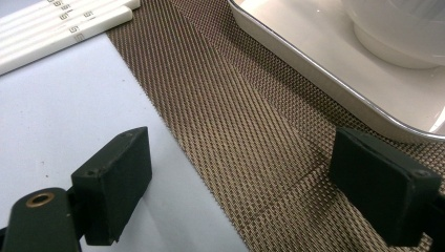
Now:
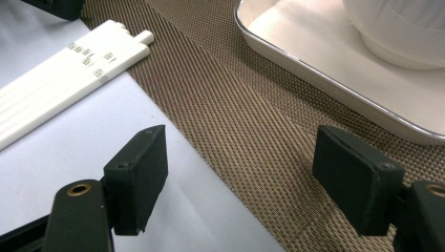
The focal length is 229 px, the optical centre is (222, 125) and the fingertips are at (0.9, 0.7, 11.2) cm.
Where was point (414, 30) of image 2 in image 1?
[410, 21]
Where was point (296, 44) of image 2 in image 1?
[287, 28]
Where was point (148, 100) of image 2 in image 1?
[123, 65]
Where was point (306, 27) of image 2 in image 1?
[298, 12]
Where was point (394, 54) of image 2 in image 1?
[383, 46]
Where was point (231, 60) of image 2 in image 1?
[216, 35]
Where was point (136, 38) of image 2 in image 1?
[121, 0]
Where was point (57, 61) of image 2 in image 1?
[33, 12]
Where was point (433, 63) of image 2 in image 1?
[426, 58]
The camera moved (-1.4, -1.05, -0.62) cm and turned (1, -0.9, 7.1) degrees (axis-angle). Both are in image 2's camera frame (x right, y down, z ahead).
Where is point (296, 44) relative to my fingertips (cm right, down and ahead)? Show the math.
In image 1: (287, 28)
Lens distortion: small
Without the rotation = (287, 28) rotated by (-1, 0.9, -7.1) degrees = (278, 25)
Shift in y = 25 - 44 = -19 px
Pixels from centre = 25 - 125 = -100 px
Depth = (focal length * move down - pixels from centre * move ahead) / shift = (229 * (-1.05) - (-100) * (-0.62)) / (-19) = (-240.45 - 62) / (-19) = -302.45 / (-19) = 15.9 cm
Right of the camera = (x - centre x) * depth / focal length = (296 - 222) * 15.9 / 229 = 5.1 cm
Down from the camera = (y - centre y) * depth / focal length = (44 - 125) * 15.9 / 229 = -5.6 cm
From the fingertips = (right, down, depth) - fingertips = (5.1, -5.6, 15.9) - (0.9, 0.7, 11.2) = (4.2, -6.3, 4.7) cm
Is that point where the fingertips would close? no
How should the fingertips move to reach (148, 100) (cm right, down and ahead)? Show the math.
In image 1: (123, 65)
Lens distortion: small
Without the rotation = (123, 65) rotated by (-1, 0.9, -7.1) degrees = (121, 82)
Shift in x = 121 - 148 = -27 px
Pixels from centre = 121 - 222 = -101 px
Depth = (focal length * move right - pixels from centre * move ahead) / shift = (229 * (-1.4) - (-101) * (-0.62)) / (-27) = (-320.6 - 62.62) / (-27) = -383.22 / (-27) = 14.2 cm
Right of the camera = (x - centre x) * depth / focal length = (148 - 222) * 14.2 / 229 = -4.6 cm
Down from the camera = (y - centre y) * depth / focal length = (100 - 125) * 14.2 / 229 = -1.6 cm
From the fingertips = (right, down, depth) - fingertips = (-4.6, -1.6, 14.2) - (0.9, 0.7, 11.2) = (-5.5, -2.3, 3.0) cm
Is that point where the fingertips would close? no
